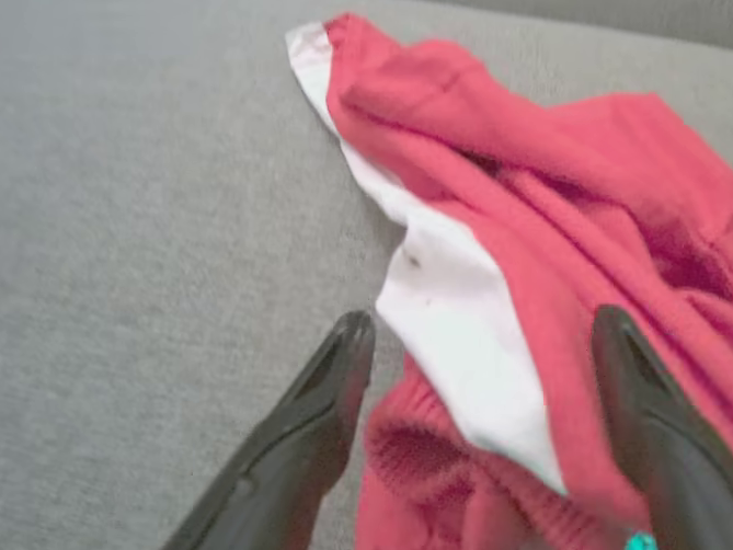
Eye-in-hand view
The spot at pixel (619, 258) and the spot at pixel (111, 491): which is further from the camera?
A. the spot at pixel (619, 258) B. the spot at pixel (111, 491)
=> B
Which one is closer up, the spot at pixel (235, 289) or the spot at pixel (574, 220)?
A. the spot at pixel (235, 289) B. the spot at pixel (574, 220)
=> B
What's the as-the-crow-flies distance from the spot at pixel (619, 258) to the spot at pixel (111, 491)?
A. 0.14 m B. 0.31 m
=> A
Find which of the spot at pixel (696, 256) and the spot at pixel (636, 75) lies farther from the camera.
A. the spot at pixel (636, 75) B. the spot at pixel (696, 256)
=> A
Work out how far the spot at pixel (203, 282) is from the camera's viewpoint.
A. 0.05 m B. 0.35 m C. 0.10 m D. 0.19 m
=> D
